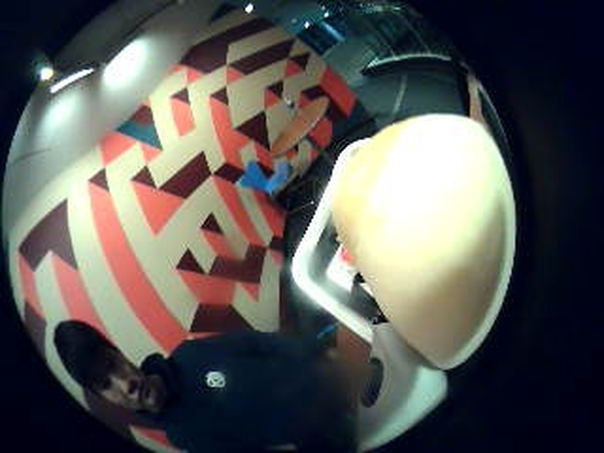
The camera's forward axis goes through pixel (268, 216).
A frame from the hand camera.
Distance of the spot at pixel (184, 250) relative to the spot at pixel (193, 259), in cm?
Around 12.3 centimetres
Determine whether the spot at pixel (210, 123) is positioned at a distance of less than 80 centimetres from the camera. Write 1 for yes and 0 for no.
0
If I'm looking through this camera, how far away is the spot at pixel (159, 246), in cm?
Around 104.4 centimetres
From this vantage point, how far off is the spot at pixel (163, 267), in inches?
Around 38.1 inches
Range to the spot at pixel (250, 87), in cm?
Around 169.6 centimetres
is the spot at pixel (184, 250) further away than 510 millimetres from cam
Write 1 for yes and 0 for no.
1
